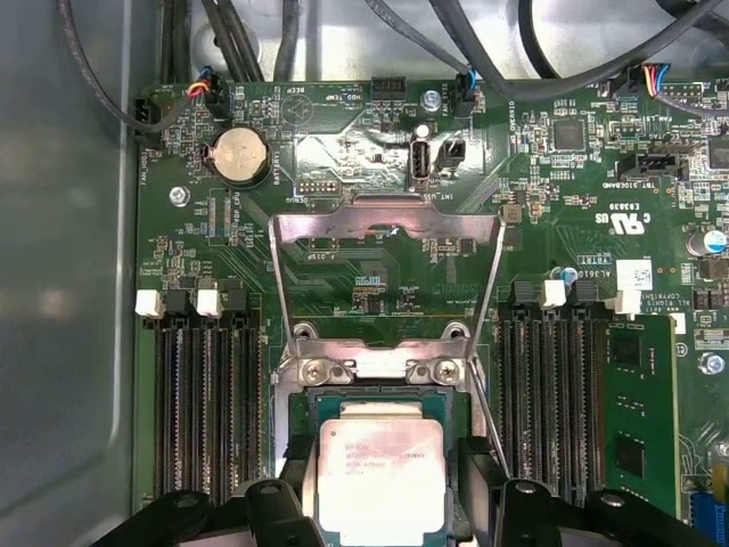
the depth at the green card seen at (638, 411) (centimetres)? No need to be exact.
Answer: 14
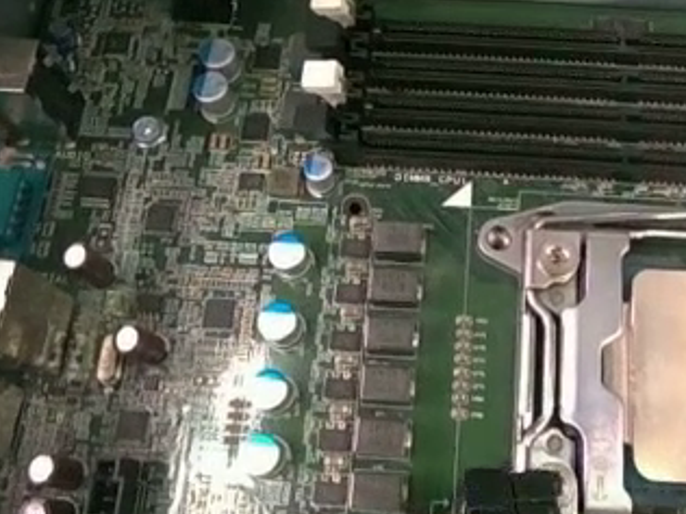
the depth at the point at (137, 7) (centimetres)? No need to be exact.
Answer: 22
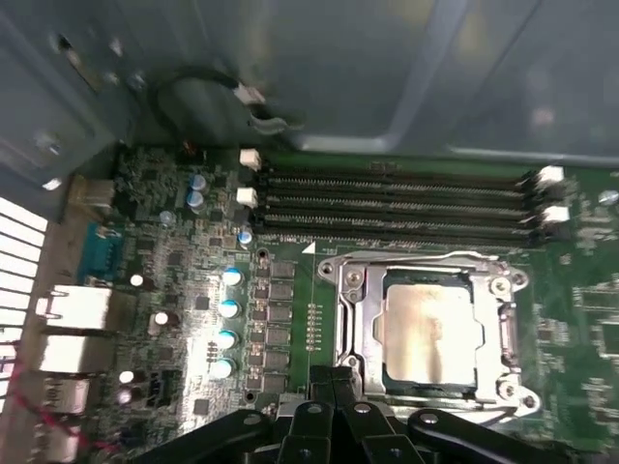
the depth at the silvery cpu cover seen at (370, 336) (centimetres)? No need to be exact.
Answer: 17
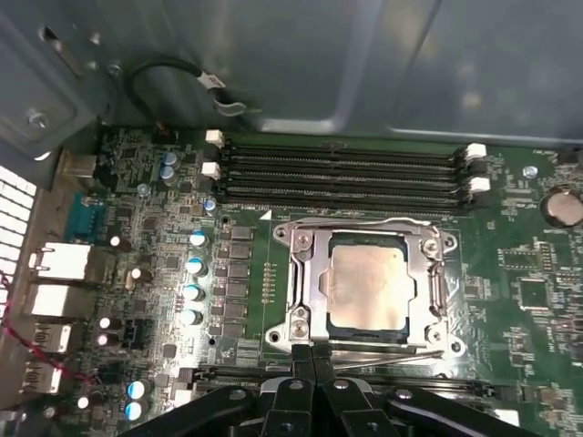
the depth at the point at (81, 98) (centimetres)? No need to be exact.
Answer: 16
